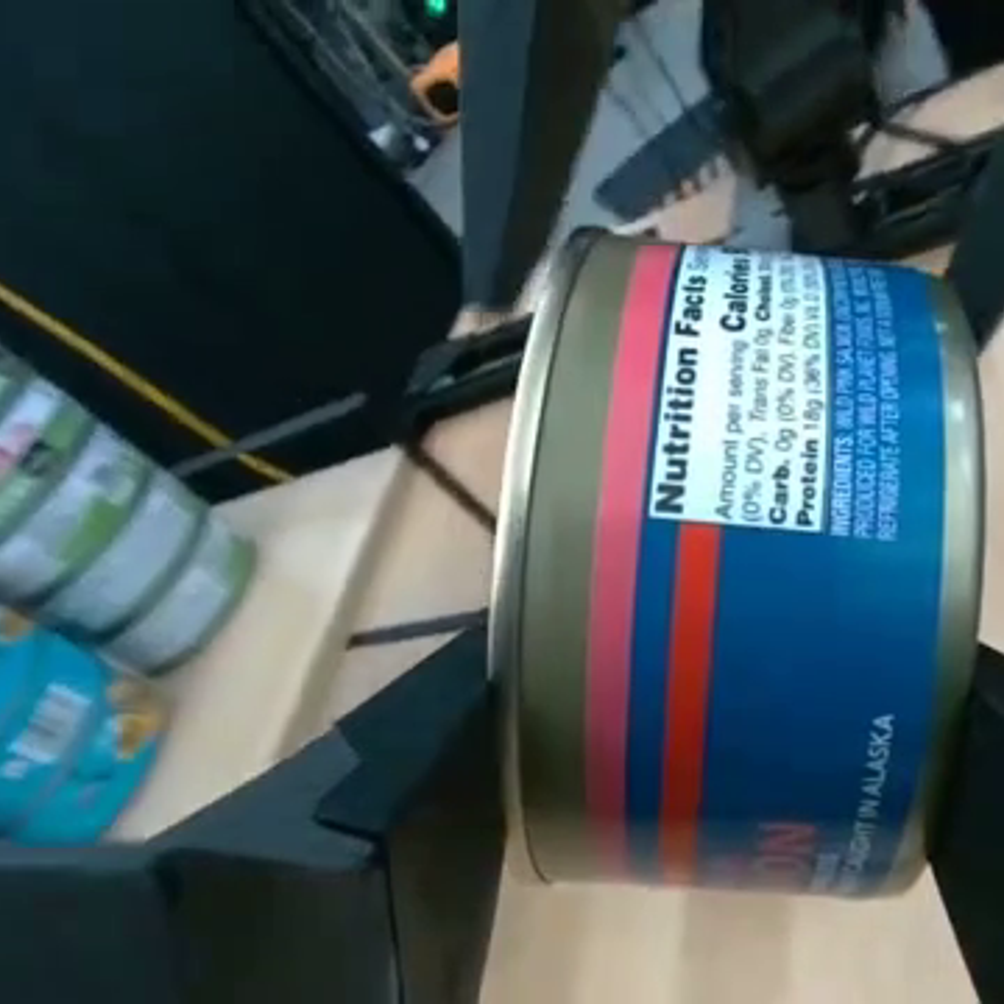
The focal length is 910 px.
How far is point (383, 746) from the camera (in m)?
0.071
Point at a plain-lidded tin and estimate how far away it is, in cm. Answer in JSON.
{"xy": [734, 609], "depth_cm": 8.1}
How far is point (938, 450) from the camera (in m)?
0.084
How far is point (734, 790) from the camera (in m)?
0.084
